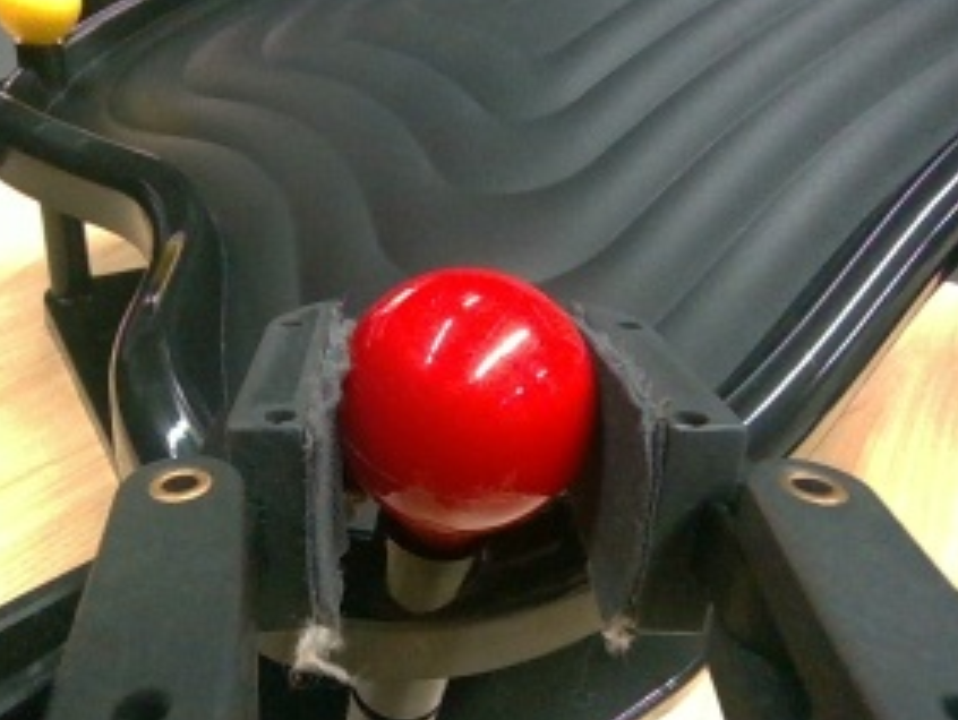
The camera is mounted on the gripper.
Query: How wide does the hand have to open to take the red knob? (Unit: cm) Number only.
Result: 3
